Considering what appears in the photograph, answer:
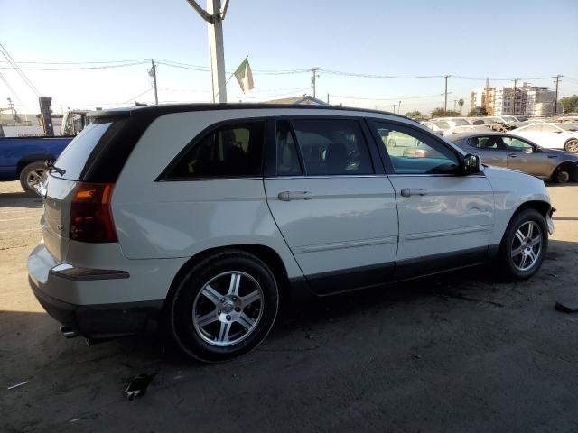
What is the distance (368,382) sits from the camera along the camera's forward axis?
296 cm

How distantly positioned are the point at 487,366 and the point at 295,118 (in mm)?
2228

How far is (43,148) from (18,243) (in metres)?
5.69

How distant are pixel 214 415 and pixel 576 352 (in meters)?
2.58

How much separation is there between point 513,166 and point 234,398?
459 inches

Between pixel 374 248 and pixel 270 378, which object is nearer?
pixel 270 378

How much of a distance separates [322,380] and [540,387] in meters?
1.36

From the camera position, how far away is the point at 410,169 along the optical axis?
4023 mm

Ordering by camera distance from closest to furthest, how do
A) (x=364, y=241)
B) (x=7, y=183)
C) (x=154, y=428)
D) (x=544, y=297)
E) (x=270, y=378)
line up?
(x=154, y=428) < (x=270, y=378) < (x=364, y=241) < (x=544, y=297) < (x=7, y=183)

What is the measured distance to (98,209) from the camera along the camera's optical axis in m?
2.72

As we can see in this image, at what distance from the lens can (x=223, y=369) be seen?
316cm

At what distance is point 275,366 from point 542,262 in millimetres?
3542

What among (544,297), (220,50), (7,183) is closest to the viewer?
(544,297)

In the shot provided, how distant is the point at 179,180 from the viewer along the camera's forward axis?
2.95 metres

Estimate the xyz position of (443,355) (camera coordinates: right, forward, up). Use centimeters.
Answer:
(110, 327, -100)

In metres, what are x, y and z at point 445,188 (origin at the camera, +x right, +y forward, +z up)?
(1.40, 4.08, 0.25)

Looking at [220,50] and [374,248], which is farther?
[220,50]

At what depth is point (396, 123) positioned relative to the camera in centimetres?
402

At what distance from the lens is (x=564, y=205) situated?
9.49 m

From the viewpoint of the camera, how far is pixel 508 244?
15.2 feet

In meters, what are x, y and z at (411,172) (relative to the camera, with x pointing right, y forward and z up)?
(1.06, 3.97, 0.38)

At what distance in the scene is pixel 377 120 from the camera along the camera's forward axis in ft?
12.8
